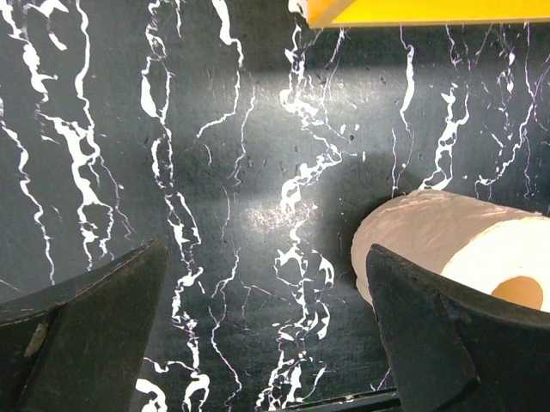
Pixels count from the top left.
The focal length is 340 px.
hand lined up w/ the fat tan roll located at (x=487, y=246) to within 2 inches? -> nope
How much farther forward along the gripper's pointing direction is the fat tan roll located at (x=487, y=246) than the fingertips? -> The fat tan roll located at (x=487, y=246) is 2.1 centimeters ahead.
